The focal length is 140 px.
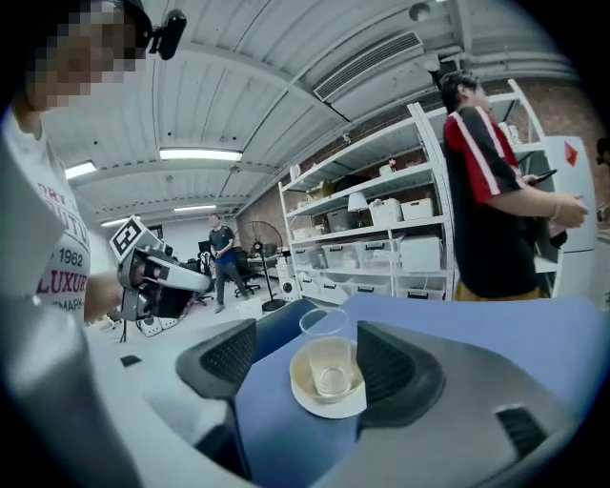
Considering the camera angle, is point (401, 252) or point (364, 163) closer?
point (401, 252)

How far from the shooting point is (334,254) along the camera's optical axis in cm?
160.6

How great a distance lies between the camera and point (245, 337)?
0.079 m

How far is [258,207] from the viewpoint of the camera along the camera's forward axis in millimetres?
3991

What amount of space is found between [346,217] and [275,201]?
2.352m

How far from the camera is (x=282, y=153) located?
2590 millimetres

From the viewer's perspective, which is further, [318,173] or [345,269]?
[318,173]

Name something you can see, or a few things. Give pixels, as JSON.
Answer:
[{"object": "bowl", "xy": [329, 405]}, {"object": "table", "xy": [497, 333]}]

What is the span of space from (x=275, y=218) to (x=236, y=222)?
2.868 m

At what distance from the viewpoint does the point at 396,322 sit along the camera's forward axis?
0.964ft

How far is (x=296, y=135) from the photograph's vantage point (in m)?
2.112

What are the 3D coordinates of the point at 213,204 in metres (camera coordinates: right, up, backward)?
(-2.632, 1.280, -3.673)

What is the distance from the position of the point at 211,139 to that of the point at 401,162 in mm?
2678

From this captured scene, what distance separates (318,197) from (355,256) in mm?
810

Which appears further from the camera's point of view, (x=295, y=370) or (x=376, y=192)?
(x=376, y=192)

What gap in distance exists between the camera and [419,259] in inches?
36.09

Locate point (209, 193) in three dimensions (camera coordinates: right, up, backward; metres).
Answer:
(-2.665, 1.551, -3.436)

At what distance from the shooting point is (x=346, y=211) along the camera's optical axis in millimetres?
1452
